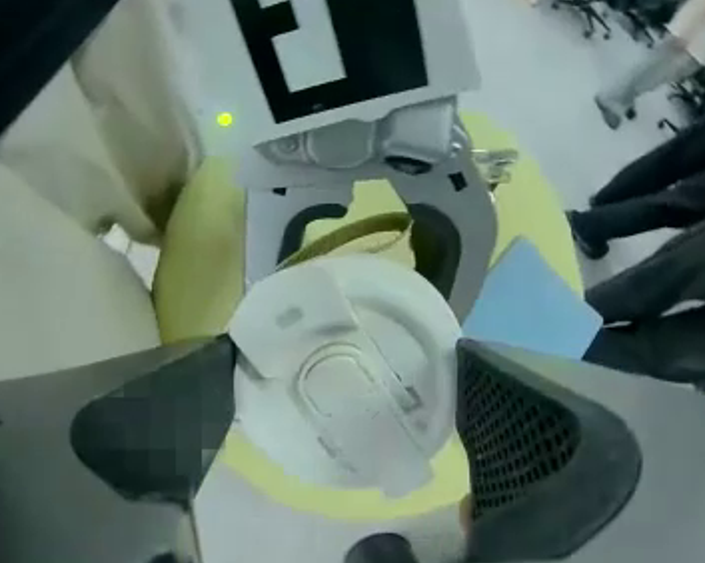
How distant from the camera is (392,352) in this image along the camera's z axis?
0.096m

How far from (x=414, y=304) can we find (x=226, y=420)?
0.069 meters

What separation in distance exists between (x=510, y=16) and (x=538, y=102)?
81.7 cm

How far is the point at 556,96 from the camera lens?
133.0cm

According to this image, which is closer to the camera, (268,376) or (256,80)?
(256,80)

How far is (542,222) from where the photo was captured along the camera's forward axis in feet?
1.166

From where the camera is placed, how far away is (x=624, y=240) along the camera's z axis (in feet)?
4.125

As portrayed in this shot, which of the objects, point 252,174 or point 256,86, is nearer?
point 256,86

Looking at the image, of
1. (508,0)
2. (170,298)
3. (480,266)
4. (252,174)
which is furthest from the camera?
(508,0)

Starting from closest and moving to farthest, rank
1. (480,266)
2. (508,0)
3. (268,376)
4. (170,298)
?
(268,376), (480,266), (170,298), (508,0)

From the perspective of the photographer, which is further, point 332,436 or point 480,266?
point 480,266

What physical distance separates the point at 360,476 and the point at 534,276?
316 millimetres

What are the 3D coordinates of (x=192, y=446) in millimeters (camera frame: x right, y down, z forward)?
(-41, 46, 75)

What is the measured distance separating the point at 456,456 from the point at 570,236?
306 mm

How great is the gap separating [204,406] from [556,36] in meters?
2.669

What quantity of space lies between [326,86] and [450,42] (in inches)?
1.66

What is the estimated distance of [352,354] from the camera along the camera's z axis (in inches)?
3.67

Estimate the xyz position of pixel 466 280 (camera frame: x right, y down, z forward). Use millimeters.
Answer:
(58, 1, 151)

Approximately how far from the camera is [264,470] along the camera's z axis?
0.928ft

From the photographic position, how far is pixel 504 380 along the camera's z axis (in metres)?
0.074

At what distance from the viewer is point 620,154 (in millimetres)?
1360

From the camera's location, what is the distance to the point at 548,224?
357 millimetres

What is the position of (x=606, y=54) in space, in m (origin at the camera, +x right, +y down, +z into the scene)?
(2.108, -1.661, 1.551)
